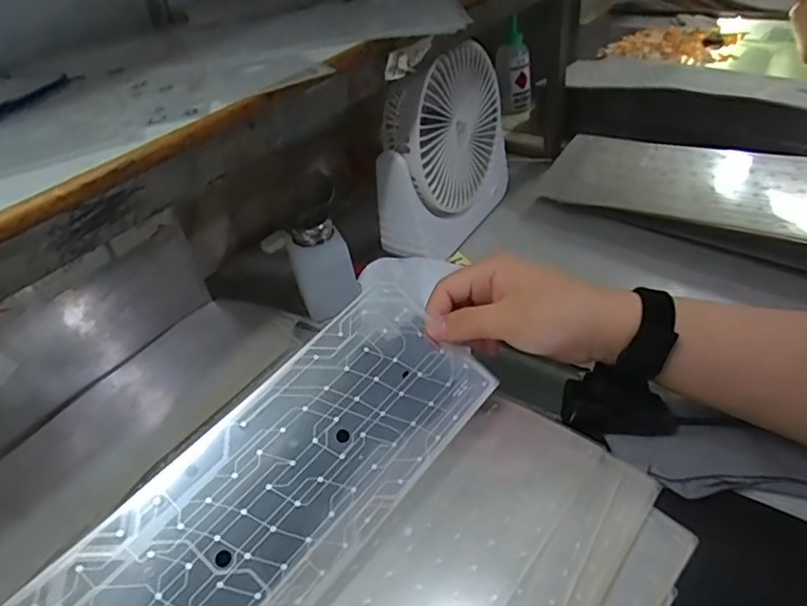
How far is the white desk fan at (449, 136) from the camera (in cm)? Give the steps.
Opposite edges: (444, 53), (444, 260)
Real span ≈ 21.6 cm
Span in pixels = 260 - 53 = 207 px
Focal length ≈ 550 px
Depth = focal length × real span / span in pixels = 550 × 21.6 / 207 = 57.4 cm
